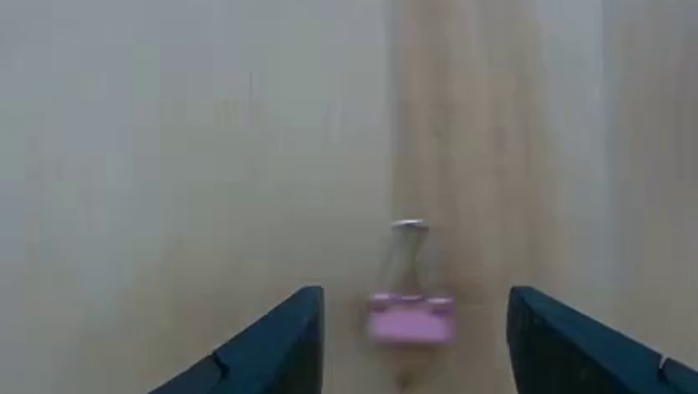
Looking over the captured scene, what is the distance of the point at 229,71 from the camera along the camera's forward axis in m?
0.116

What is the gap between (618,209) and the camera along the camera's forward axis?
0.116 meters

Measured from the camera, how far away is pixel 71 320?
4.37 inches

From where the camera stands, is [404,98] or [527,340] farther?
[404,98]

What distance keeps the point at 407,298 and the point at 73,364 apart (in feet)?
0.231

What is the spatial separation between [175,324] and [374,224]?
46 millimetres

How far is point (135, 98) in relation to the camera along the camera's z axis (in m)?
0.115

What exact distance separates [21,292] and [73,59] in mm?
50

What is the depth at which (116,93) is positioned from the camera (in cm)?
11.5

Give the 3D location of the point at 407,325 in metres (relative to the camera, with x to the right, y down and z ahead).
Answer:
(0.012, 0.027, 0.112)

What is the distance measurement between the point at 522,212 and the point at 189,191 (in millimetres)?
70

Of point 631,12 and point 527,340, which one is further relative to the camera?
point 631,12

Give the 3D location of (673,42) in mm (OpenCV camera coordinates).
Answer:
(71, -34, 119)

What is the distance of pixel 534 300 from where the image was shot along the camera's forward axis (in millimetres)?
96

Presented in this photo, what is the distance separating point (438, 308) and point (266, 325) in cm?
4.3

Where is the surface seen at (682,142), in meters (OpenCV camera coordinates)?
(0.072, -0.012, 0.118)

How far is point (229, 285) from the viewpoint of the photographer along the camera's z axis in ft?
0.369

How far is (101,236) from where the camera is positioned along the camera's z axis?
0.113m

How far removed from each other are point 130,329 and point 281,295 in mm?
32

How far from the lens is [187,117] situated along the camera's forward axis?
4.53 inches
